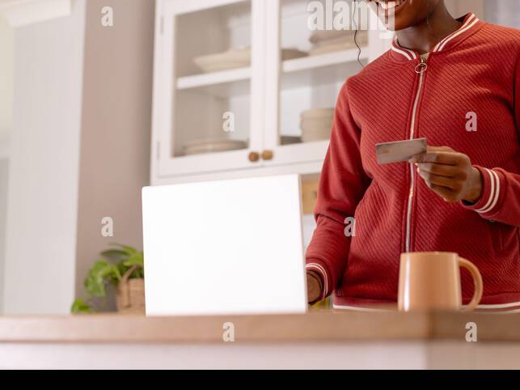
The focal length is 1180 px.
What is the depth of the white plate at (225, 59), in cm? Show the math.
Endpoints: (194, 64), (250, 56)
Real size ≈ 19.3 cm
Size in pixels = √((250 - 194)² + (64 - 56)²) = 57 px
Depth = focal length · real size / size in pixels = 1180 · 19.3 / 57 = 399.5 cm
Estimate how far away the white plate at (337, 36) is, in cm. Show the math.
Endpoints: (309, 37), (366, 35)
Real size ≈ 18.5 cm
Size in pixels = √((366 - 309)² + (37 - 35)²) = 57 px
Depth = focal length · real size / size in pixels = 1180 · 18.5 / 57 = 383.0 cm
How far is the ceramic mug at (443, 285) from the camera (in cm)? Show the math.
Endpoints: (398, 284), (483, 283)
Real size ≈ 8.9 cm
Size in pixels = √((483 - 398)² + (284 - 283)²) = 85 px
Depth = focal length · real size / size in pixels = 1180 · 8.9 / 85 = 123.6 cm
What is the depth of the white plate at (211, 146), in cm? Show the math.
Endpoints: (182, 149), (247, 143)
Real size ≈ 21.7 cm
Size in pixels = √((247 - 182)² + (149 - 143)²) = 65 px
Depth = focal length · real size / size in pixels = 1180 · 21.7 / 65 = 393.9 cm
